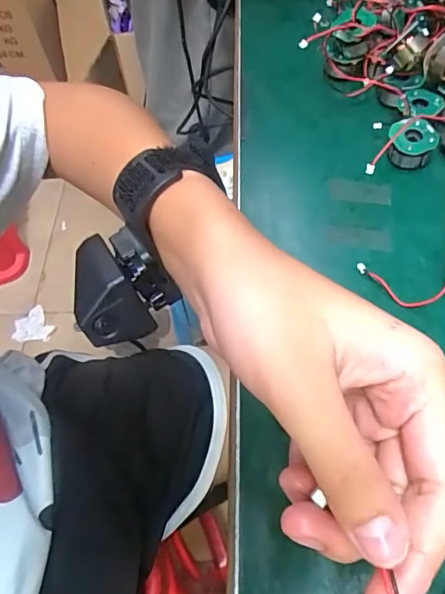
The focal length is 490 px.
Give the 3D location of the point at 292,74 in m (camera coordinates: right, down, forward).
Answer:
(0.058, -0.185, 0.393)

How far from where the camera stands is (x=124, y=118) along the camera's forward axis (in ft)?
0.942

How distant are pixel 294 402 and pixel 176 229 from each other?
0.095 m

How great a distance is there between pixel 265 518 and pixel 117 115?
232 millimetres

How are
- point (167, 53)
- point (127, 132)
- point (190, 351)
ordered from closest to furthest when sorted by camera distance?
point (127, 132)
point (190, 351)
point (167, 53)

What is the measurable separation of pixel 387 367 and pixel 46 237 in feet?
4.262

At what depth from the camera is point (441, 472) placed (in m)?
0.142

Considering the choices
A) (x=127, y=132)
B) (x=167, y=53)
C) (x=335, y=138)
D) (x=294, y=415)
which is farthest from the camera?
(x=167, y=53)

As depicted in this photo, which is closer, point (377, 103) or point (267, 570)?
point (267, 570)

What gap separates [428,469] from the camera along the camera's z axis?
143 mm

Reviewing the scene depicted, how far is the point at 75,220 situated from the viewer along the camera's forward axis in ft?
4.473

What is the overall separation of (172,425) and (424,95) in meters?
0.351

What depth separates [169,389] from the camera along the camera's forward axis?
1.549 ft

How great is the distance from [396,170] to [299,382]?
9.79 inches

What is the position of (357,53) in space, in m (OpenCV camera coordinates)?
(0.102, -0.184, 0.354)

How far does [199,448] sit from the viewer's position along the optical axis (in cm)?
47.5

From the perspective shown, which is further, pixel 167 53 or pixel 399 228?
pixel 167 53

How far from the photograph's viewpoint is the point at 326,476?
13.1 centimetres

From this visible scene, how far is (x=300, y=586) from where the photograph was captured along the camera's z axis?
0.710ft

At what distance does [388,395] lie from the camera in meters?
0.152

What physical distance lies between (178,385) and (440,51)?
0.354 metres

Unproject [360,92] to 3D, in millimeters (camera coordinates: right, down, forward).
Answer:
(106, -157, 361)
